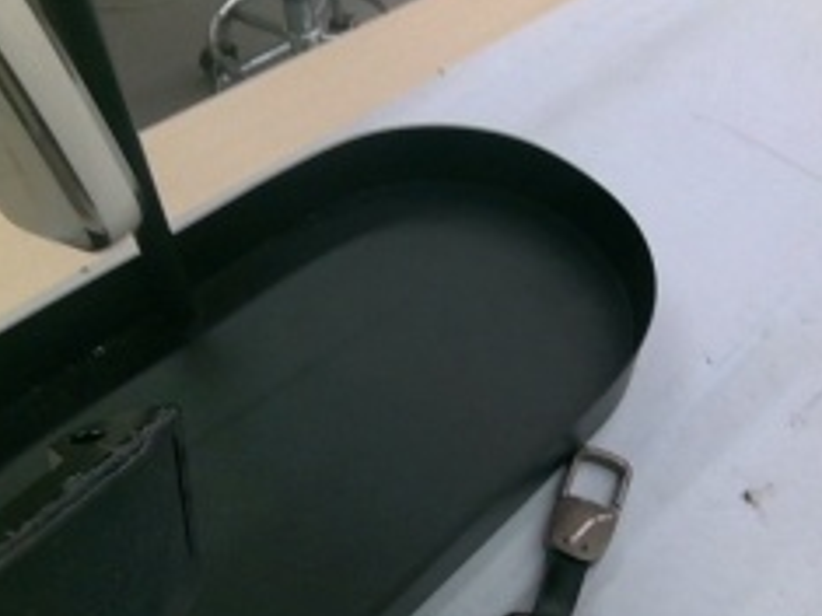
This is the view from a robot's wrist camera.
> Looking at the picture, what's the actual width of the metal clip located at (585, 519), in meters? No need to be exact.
0.02 m
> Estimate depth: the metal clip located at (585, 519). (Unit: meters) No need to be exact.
0.24 m
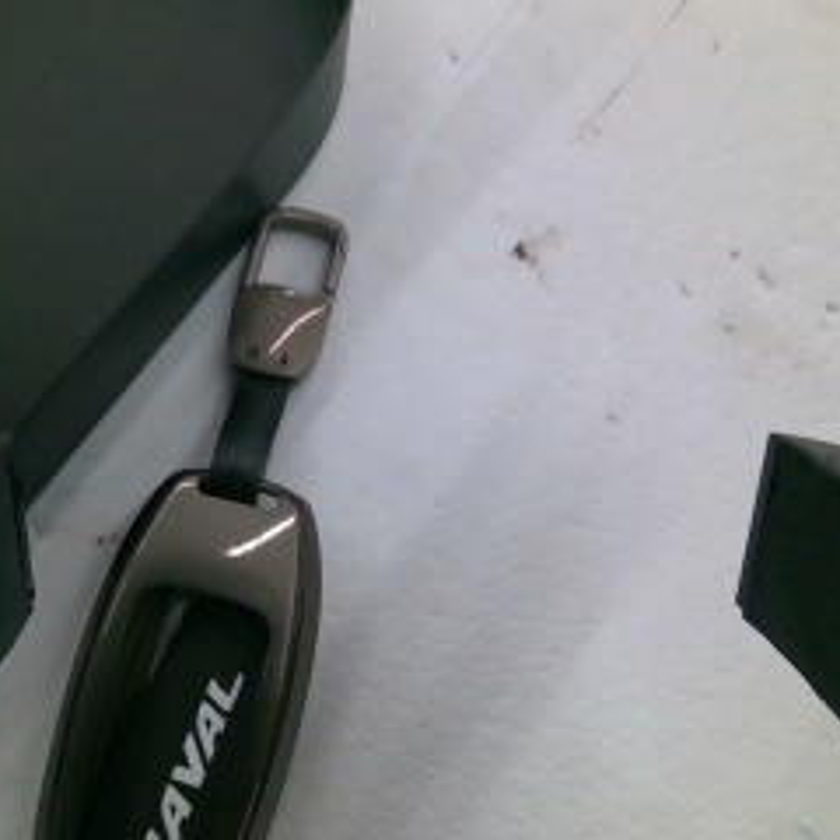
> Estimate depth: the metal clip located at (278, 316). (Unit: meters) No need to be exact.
0.16 m
